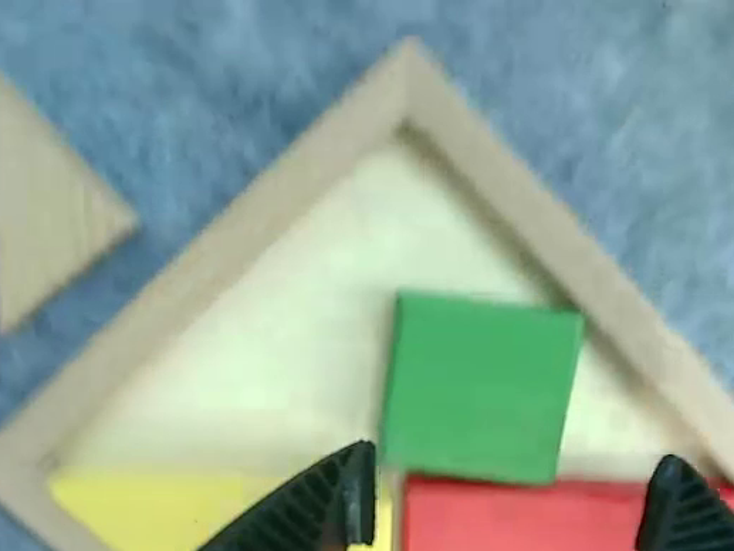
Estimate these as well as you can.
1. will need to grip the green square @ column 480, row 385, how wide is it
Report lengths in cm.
roughly 3.5 centimeters
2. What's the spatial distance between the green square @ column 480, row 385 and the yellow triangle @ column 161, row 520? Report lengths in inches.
roughly 2.7 inches
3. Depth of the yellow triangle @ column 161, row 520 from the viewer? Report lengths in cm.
roughly 12.7 centimeters
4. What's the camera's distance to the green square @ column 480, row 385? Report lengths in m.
roughly 0.122 meters
